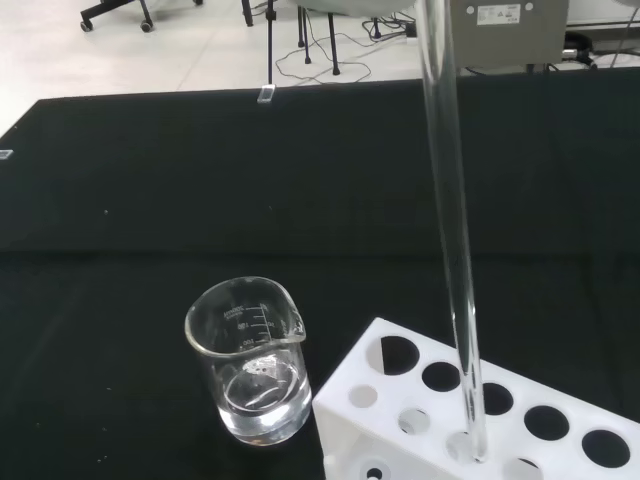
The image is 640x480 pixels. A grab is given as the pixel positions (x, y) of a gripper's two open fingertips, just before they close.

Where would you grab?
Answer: [[179, 366], [313, 322]]

